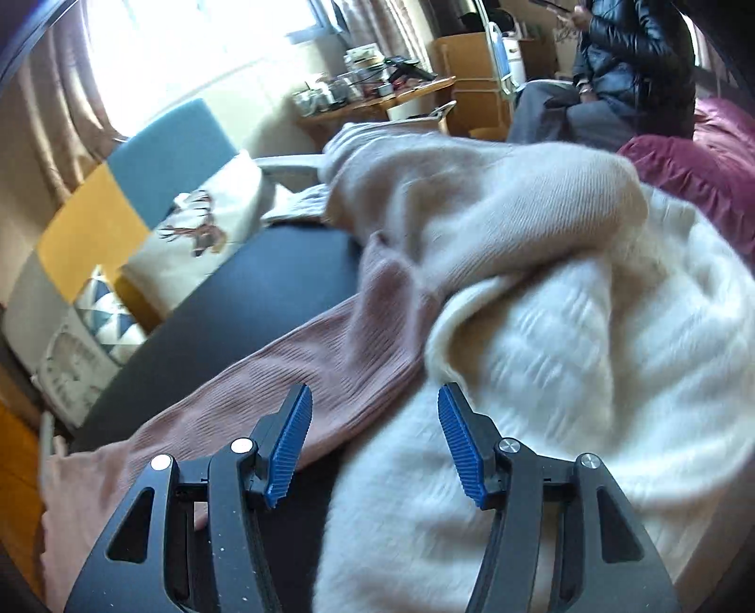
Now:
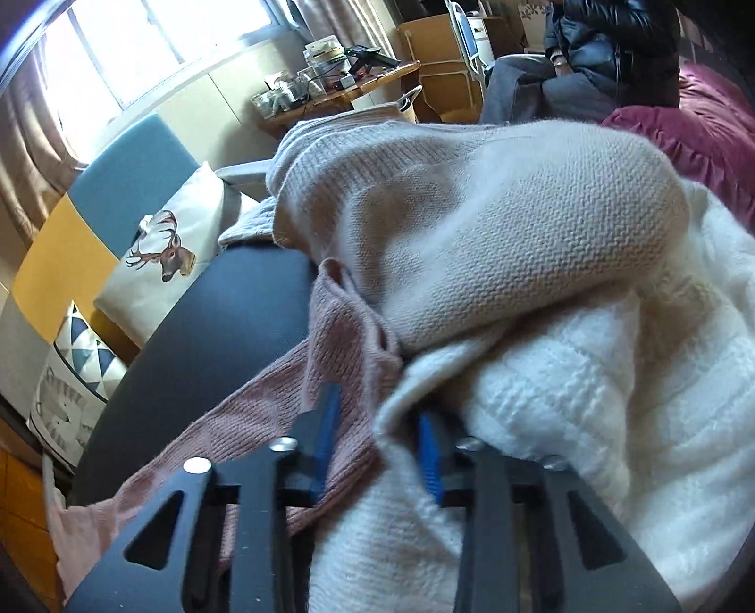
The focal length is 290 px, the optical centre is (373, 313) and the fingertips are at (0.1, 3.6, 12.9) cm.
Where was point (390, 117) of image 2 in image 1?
[431, 129]
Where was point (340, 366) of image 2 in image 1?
[384, 312]
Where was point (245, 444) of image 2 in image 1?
[284, 380]
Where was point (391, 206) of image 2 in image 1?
[431, 196]
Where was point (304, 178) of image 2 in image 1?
[360, 169]
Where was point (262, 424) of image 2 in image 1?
[305, 362]
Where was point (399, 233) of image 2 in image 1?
[436, 215]
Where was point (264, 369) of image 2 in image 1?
[313, 318]
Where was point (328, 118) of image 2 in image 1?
[378, 123]
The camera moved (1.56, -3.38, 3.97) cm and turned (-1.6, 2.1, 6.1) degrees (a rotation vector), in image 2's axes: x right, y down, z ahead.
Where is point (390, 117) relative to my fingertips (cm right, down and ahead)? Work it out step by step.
Same point in image 1: (431, 129)
Lens distortion: too large to triangulate
Depth by eye ≈ 19.3 cm
Right of the camera ≈ 1.4 cm
Down from the camera ≈ -15.7 cm
Offset = (right, down, depth) − fingertips = (1.4, -15.7, 19.3) − (0.1, 3.6, 12.9) = (1.3, -19.3, 6.4) cm
Is that point where the fingertips would close? no
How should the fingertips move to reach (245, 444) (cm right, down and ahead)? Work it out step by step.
Same point in image 1: (284, 380)
Lens distortion: too large to triangulate
Depth by eye ≈ 15.6 cm
Right of the camera ≈ -8.1 cm
Down from the camera ≈ 8.3 cm
Offset = (right, down, depth) − fingertips = (-8.1, 8.3, 15.6) − (0.1, 3.6, 12.9) = (-8.2, 4.7, 2.7) cm
Is that point where the fingertips would close? no
